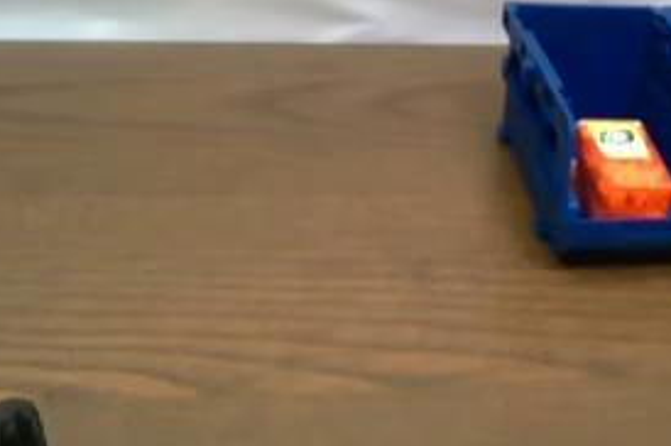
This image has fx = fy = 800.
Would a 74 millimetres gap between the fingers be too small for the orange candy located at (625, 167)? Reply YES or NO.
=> NO
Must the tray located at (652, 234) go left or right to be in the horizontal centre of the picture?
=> left
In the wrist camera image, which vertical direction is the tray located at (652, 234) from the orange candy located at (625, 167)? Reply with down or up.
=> down
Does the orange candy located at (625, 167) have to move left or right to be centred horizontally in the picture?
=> left
